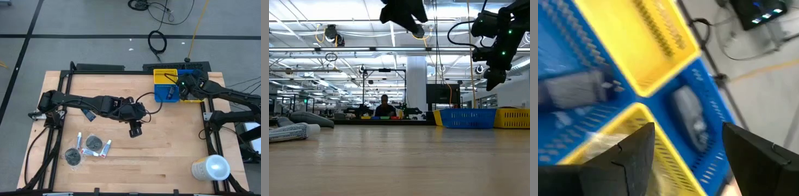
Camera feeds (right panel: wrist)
> Is the separation between the blurred grey bottle at column 693, row 122 and the tool tip below 6 cm? Return JSON.
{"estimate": false}
